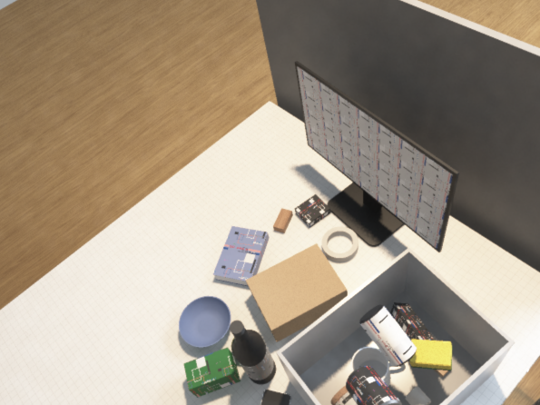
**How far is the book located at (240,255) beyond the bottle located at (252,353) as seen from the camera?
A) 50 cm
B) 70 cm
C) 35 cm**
C

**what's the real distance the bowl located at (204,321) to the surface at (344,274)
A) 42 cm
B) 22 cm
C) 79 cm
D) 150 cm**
A

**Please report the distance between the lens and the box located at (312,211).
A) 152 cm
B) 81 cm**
A

